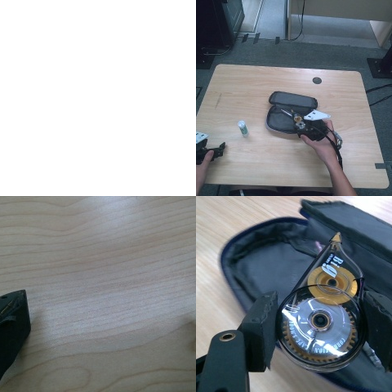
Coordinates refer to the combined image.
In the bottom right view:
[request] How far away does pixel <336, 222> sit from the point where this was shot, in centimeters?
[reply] 19
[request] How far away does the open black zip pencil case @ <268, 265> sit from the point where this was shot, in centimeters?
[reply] 21
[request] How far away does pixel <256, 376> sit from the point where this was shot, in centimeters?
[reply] 16
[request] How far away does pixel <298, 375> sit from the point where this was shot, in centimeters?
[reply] 15
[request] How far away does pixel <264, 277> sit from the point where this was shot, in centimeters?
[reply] 20
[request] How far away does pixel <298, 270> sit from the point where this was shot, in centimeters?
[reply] 21
